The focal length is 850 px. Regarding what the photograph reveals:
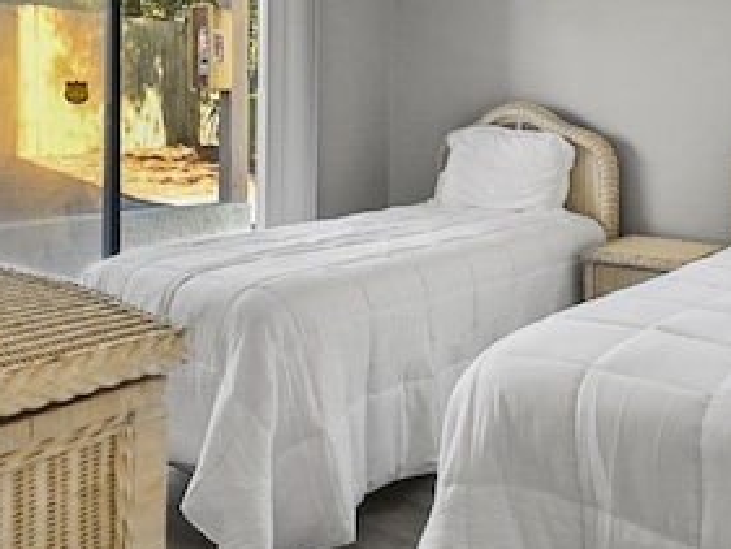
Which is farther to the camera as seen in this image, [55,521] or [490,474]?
[490,474]

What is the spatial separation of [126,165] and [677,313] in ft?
8.66

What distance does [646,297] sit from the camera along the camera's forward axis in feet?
6.76

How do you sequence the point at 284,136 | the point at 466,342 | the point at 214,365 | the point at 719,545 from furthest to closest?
the point at 284,136 → the point at 466,342 → the point at 214,365 → the point at 719,545

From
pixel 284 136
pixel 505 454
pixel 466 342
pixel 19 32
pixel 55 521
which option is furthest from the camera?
pixel 284 136

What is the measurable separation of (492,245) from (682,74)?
1.28 meters

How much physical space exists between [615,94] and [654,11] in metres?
0.43

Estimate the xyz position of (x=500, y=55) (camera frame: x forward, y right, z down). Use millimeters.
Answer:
(4258, 703, -1136)

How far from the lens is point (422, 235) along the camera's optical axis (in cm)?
323

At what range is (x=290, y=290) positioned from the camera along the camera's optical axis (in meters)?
2.42

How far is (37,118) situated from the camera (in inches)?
140

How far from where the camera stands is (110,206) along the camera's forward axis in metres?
3.78

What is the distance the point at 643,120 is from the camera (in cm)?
371

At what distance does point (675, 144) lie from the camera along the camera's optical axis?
142 inches

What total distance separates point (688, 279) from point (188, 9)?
2721mm

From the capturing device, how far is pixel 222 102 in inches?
163

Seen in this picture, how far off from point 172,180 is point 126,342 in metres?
3.46

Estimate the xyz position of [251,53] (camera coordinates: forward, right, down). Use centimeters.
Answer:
(415, -54, -107)

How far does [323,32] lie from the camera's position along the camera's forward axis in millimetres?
4381

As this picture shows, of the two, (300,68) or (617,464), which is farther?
(300,68)

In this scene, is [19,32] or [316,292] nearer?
[316,292]

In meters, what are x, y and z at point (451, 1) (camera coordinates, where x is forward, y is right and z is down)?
(4.44, 0.46, -1.48)

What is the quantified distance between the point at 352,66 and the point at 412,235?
5.45ft
